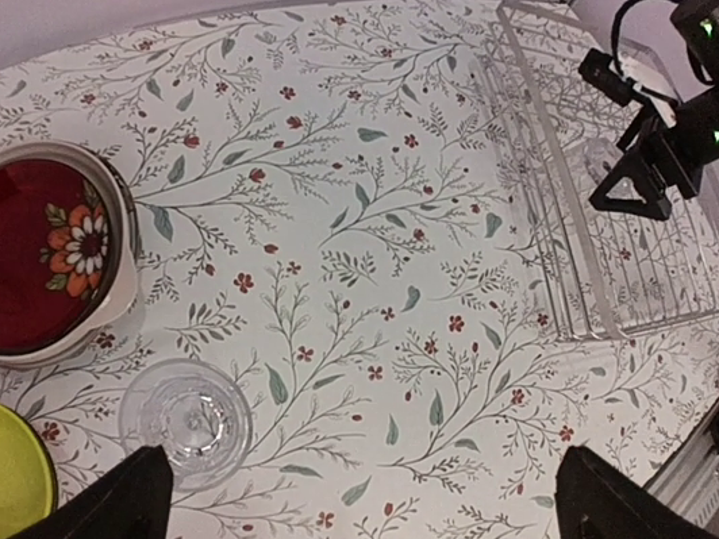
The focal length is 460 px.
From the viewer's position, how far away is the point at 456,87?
0.529 meters

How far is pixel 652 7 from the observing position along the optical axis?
602 millimetres

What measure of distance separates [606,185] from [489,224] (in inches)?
5.56

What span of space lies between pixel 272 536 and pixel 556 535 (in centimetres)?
27.6

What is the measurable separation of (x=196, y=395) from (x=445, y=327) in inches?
8.94

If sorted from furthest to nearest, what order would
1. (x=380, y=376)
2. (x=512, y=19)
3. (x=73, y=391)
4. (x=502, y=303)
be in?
(x=512, y=19) → (x=502, y=303) → (x=380, y=376) → (x=73, y=391)

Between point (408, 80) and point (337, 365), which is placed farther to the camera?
point (408, 80)

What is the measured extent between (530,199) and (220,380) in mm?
383

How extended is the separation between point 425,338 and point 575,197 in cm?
18.6

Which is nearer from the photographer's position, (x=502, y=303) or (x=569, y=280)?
(x=502, y=303)

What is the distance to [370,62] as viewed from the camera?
503mm

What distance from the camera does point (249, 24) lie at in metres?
0.476

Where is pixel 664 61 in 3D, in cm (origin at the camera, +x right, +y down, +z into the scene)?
(53.7, -35.8, 62.8)

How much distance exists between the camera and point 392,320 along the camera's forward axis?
408mm

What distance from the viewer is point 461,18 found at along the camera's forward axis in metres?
0.585

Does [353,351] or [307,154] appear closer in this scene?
[353,351]

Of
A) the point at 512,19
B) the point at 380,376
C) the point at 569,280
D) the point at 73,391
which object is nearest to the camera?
the point at 73,391

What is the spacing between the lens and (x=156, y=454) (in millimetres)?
92

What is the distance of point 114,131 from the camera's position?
0.389m

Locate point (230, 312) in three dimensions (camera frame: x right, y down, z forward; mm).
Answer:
(-107, 36, 371)

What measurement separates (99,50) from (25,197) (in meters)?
0.214

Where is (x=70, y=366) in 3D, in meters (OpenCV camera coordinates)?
(-0.232, 0.081, 0.317)

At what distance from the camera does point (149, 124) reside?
1.319 feet
